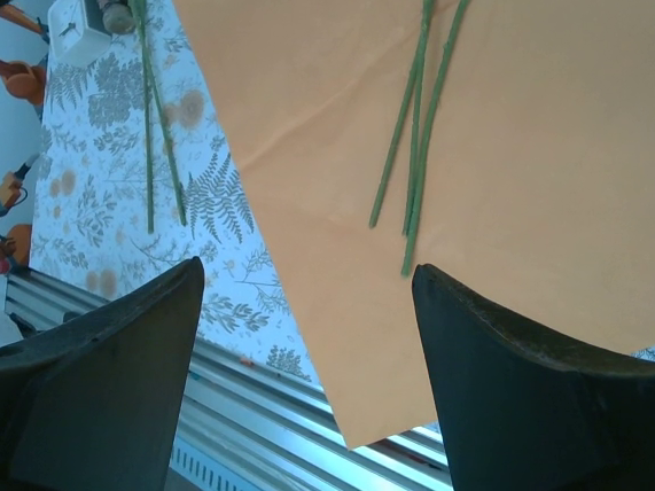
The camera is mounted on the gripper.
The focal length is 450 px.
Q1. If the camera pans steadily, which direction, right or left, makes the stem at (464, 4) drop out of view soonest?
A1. Left.

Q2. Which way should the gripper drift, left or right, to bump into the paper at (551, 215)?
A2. Right.

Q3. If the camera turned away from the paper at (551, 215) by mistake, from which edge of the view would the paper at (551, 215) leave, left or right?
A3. Right.

